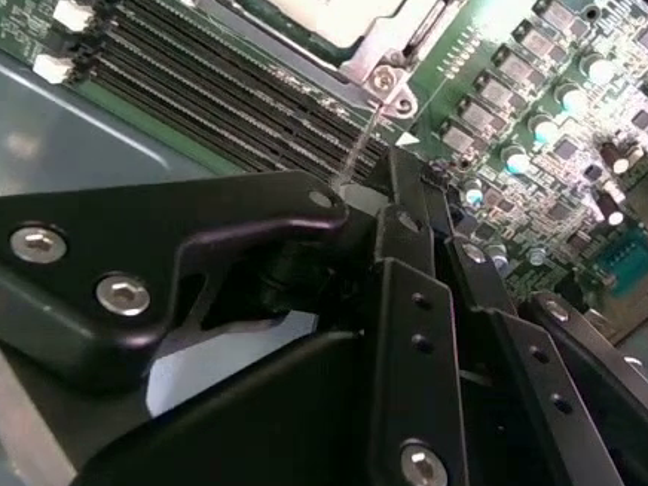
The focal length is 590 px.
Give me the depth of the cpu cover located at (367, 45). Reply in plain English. That's 18.9 centimeters.
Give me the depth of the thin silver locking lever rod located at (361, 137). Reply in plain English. That's 21.2 centimeters.
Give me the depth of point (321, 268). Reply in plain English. That's 10.9 centimeters.
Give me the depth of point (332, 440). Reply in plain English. That's 7.2 centimeters.
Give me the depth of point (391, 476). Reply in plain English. That's 6.1 centimeters.
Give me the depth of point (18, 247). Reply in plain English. That's 7.1 centimeters.
